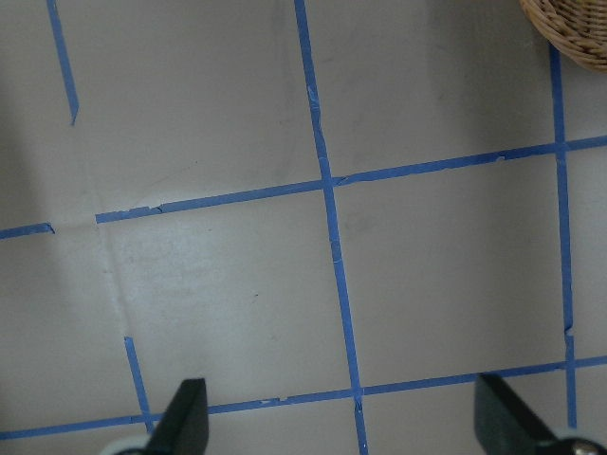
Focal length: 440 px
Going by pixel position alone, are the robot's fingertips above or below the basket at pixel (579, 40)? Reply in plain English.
The robot's fingertips appear below the basket at pixel (579, 40) in the image.
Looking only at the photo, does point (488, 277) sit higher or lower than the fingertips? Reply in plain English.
Point (488, 277) is higher in the photo.
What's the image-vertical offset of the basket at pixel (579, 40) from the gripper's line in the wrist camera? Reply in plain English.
From the hand camera's perspective, the basket at pixel (579, 40) is offset from the gripper centerline by 7.5in up.
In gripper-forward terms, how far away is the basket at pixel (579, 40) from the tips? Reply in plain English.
Only counting the approach direction, the basket at pixel (579, 40) is forward of the fingertip plane by 8.2in.
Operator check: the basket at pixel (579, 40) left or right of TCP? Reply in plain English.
Horizontally, the basket at pixel (579, 40) is offset from the gripper to the right.
